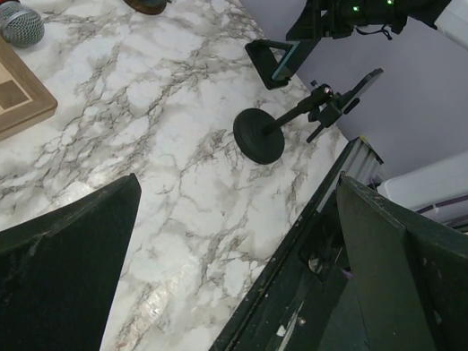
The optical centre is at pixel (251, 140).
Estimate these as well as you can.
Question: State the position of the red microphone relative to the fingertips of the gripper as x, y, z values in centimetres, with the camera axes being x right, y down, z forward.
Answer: -28.2, -16.4, 28.5

